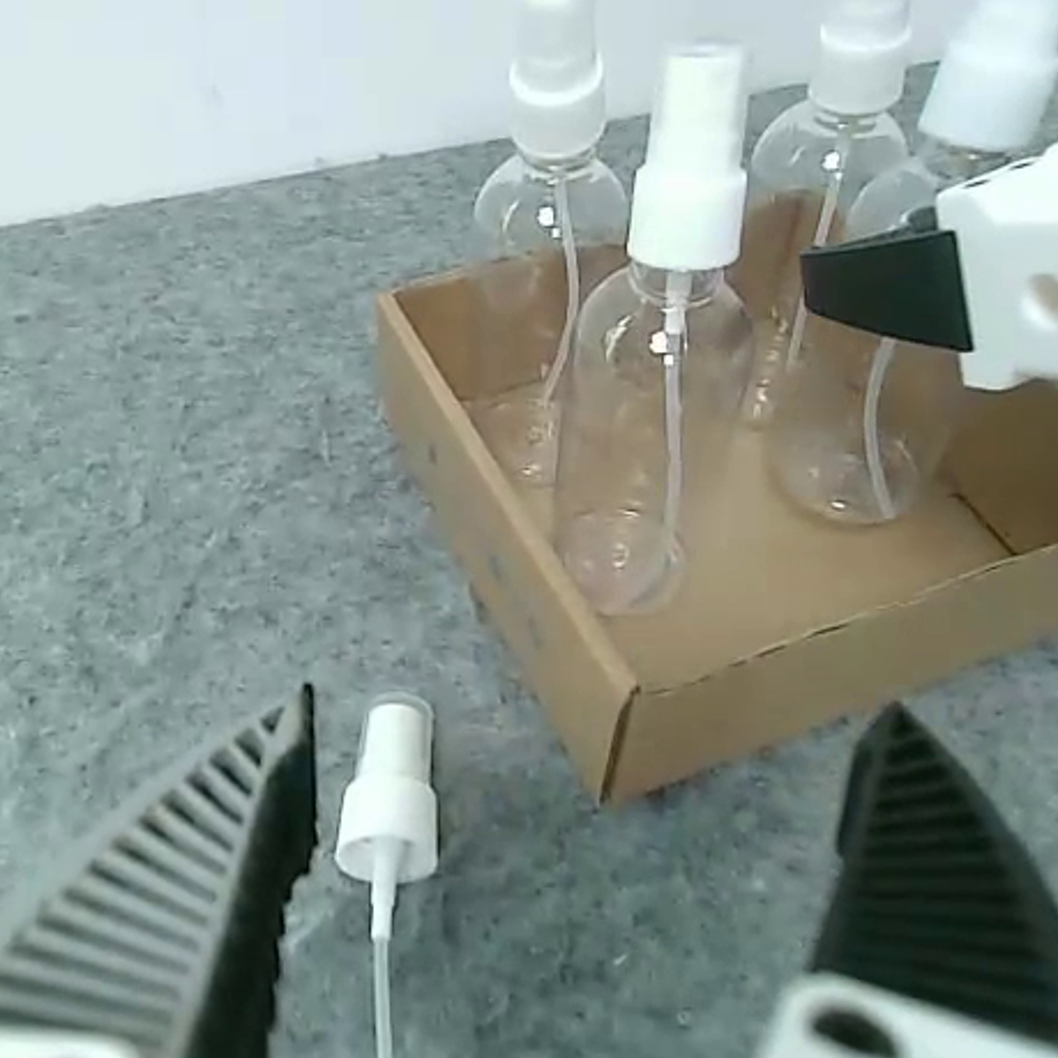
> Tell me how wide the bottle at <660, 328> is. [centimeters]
Close to 3.5 centimeters.
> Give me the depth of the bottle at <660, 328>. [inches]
8.2 inches.
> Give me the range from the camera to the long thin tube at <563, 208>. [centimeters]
Estimated at 24.1 centimeters.
